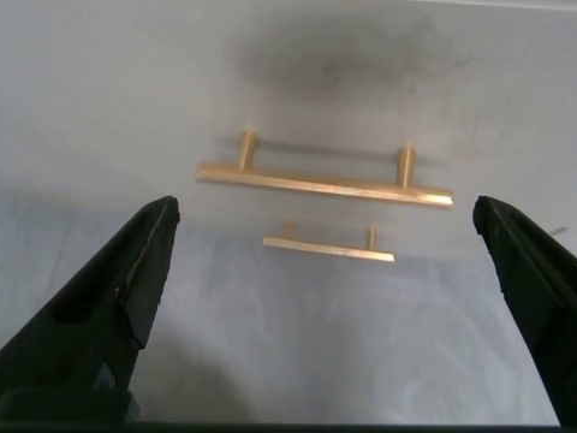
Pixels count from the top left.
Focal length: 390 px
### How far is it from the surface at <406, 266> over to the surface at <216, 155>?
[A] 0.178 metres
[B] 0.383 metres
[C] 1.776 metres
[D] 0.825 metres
B

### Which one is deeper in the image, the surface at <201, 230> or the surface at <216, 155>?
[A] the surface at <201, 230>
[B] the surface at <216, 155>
A

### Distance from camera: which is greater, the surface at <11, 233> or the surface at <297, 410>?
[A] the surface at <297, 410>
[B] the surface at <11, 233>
B

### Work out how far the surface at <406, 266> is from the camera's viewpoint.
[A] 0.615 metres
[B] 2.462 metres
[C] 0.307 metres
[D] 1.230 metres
A

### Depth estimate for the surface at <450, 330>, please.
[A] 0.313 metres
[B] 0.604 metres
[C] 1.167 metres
B

